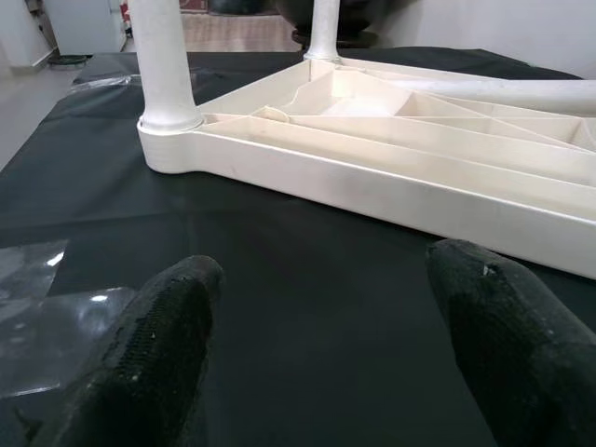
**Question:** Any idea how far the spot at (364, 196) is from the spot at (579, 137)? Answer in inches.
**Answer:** 8 in

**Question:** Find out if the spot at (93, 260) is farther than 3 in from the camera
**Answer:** yes

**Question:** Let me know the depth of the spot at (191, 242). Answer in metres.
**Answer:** 0.24 m

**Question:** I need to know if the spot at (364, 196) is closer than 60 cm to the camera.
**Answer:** yes

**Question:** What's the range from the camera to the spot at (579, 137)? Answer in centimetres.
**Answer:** 33 cm

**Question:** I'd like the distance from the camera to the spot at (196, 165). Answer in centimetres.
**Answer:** 30 cm

